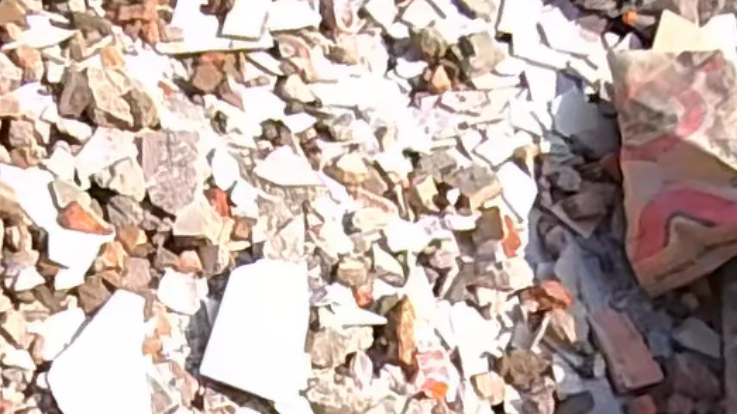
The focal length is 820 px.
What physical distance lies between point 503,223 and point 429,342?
0.430 m

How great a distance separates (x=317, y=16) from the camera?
210.0 cm

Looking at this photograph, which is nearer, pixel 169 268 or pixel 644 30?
pixel 169 268

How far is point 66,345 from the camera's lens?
1.185m

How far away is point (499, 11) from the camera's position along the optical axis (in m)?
2.448

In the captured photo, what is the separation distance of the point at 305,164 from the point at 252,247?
0.349 m

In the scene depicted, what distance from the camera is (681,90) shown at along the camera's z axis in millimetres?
2174

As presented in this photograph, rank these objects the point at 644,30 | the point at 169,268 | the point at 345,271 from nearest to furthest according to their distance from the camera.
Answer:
the point at 169,268 < the point at 345,271 < the point at 644,30

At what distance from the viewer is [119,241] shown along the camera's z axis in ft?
4.514

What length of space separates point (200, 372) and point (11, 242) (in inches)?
14.77

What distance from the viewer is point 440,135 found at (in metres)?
2.109

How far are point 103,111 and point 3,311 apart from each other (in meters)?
0.453

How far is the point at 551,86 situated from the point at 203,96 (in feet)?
3.488

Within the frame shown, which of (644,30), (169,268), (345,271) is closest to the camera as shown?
(169,268)

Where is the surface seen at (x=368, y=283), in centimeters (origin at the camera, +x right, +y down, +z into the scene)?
(-0.7, 16.2, 171.9)

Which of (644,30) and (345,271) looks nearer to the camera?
(345,271)

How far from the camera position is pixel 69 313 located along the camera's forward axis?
1219 mm

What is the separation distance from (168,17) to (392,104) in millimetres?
590

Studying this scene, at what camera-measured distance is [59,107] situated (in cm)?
143.8

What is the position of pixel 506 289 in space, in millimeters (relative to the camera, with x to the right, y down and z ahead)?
(307, 196, 1984)

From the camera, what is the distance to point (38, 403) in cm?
114.5

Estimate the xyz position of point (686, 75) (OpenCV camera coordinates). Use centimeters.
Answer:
(75.2, -31.1, 221.3)
